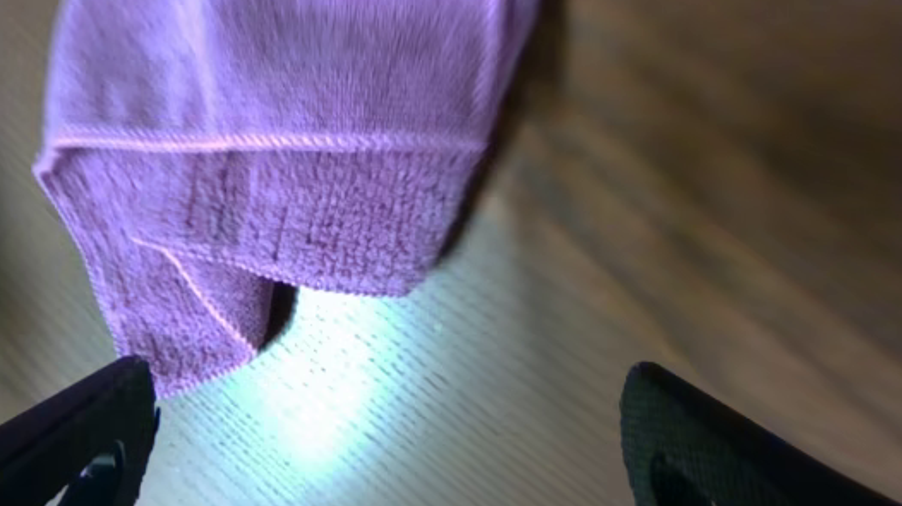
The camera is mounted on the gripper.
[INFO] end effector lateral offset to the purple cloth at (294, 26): Left by 0.024m
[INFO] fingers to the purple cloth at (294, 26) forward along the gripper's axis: 0.082m
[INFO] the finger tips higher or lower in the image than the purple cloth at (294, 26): Lower
